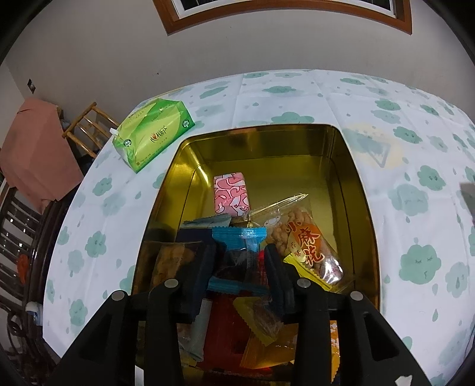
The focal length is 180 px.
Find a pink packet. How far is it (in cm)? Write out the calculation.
Pixel: (231, 200)
Endpoints: (214, 198), (247, 192)
Apparent size = √((247 - 214)² + (198 - 192)²) = 34 px
Physical size ≈ 3.1 cm
Depth = focal length · physical size / apparent size = 180 · 3.1 / 34 = 16.4 cm
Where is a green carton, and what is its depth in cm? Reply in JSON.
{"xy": [145, 133], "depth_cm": 25.3}
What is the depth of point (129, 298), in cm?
6.5
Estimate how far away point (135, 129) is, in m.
0.250
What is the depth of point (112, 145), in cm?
37.9
